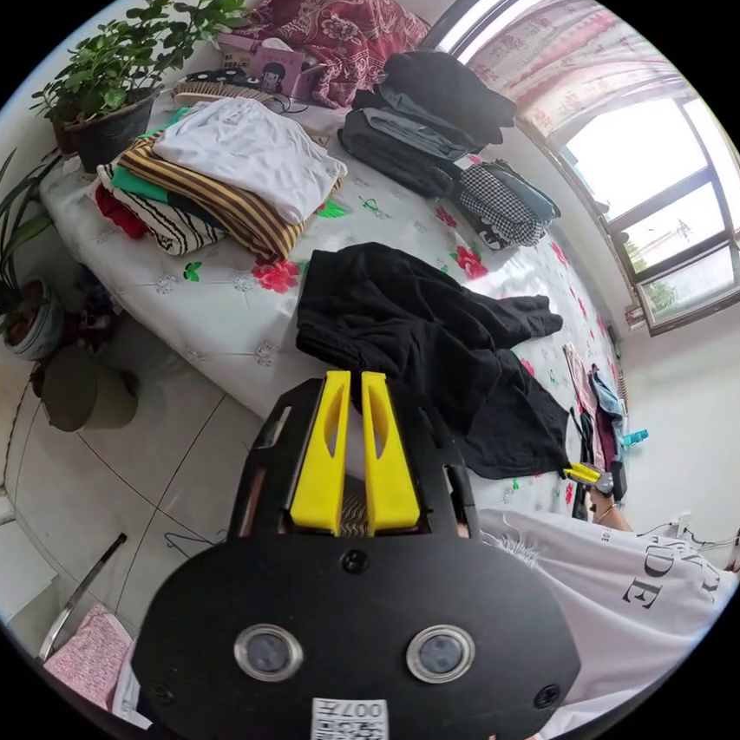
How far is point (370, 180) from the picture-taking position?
542mm

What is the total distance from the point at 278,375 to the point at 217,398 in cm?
88.1

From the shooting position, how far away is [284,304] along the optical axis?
0.35 m

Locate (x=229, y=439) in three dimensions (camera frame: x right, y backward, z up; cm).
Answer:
(-63.1, -96.5, -31.2)

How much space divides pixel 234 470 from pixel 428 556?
1.15 meters

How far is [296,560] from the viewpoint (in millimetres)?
45

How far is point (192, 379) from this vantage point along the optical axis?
0.95 meters

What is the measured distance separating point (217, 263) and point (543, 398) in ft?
2.76

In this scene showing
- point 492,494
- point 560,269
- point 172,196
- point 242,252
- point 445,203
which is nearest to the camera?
point 172,196

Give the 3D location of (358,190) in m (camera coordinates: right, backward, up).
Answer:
(-0.024, -0.507, 0.441)

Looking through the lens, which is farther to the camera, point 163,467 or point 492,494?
point 163,467

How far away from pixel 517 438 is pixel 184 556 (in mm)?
1391

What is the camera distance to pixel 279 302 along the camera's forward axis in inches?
13.85

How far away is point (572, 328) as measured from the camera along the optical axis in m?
0.97

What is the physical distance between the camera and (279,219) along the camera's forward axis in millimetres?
299

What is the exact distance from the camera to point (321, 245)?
41.7 centimetres

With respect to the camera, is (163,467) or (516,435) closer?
(516,435)

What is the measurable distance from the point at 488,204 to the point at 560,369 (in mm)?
645

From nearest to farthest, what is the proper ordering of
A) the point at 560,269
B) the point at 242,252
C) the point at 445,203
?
1. the point at 242,252
2. the point at 445,203
3. the point at 560,269

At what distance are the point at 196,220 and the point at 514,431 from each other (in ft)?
2.44

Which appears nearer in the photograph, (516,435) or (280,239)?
(280,239)

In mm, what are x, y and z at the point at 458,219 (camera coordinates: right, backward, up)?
(293, -686, 490)

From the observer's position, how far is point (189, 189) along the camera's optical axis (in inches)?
8.32
